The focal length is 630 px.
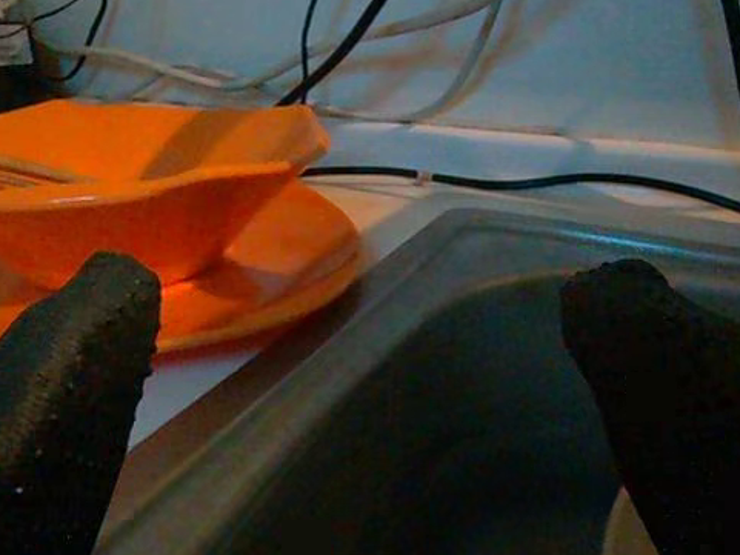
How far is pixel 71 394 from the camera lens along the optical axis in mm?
69

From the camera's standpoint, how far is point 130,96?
518 millimetres

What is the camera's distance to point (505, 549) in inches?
12.14

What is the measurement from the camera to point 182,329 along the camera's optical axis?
215 millimetres

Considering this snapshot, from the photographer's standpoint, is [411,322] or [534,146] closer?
[411,322]

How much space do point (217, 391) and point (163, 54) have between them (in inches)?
15.47

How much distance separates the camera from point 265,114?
12.71 inches

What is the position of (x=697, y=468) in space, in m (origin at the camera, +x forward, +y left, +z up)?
(0.075, -0.038, -0.022)

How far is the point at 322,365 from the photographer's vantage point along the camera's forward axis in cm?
21.3

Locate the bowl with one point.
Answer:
(102, 180)

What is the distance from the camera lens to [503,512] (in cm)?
30.6

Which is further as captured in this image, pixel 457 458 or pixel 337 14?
pixel 337 14

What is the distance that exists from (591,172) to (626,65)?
63 millimetres

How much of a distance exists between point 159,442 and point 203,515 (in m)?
0.029

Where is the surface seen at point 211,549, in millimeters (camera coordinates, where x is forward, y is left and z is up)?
(148, 38, -64)

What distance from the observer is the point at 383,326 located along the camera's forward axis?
242 millimetres

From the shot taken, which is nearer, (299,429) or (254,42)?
(299,429)

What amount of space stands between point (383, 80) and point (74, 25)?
12.04 inches
